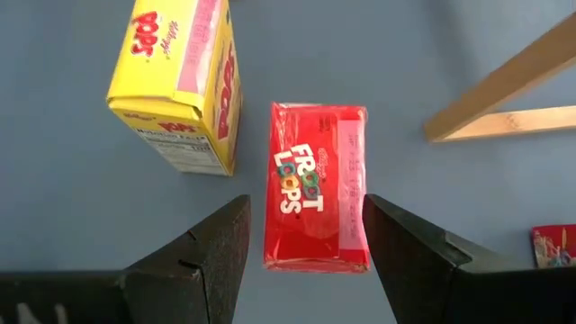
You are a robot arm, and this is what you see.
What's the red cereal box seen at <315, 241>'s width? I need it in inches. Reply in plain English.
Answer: For the red cereal box seen at <315, 241>, the width is 1.5 in.
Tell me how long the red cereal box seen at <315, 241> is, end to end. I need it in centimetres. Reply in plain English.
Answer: End to end, the red cereal box seen at <315, 241> spans about 6.5 cm.
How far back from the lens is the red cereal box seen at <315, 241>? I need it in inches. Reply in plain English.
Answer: The distance between the lens and the red cereal box seen at <315, 241> is 4.3 in.
